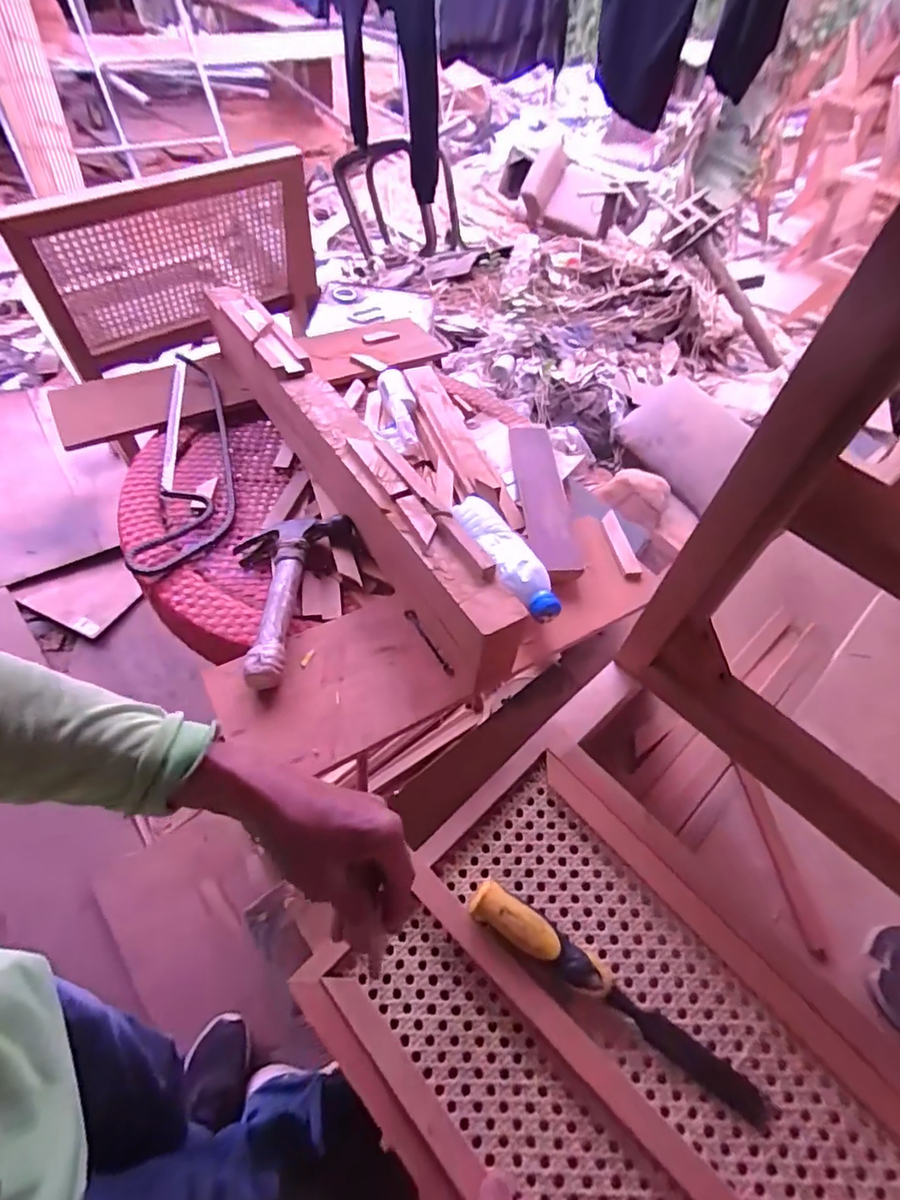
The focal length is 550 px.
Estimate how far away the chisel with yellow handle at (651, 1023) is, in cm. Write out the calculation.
Edges: (474, 891), (769, 1111)
Physical size ≈ 27.9 cm
Size in pixels = sqrt((769 - 474)^2 + (1111 - 891)^2) = 368 px
Depth = focal length * physical size / size in pixels = 550 * 27.9 / 368 = 41.7 cm
